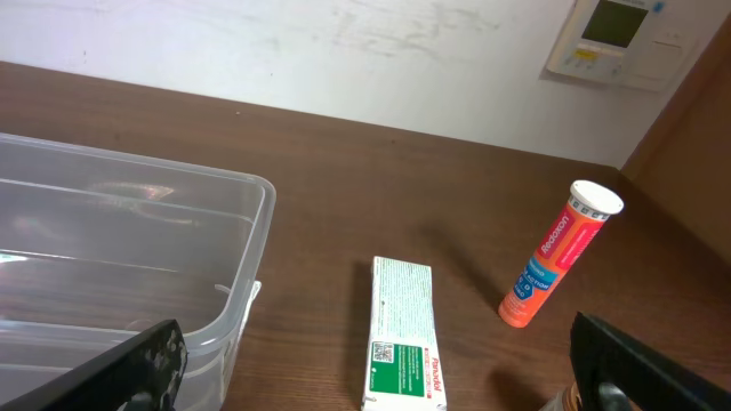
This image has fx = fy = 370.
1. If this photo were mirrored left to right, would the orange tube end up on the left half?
yes
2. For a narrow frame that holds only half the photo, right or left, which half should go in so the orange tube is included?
right
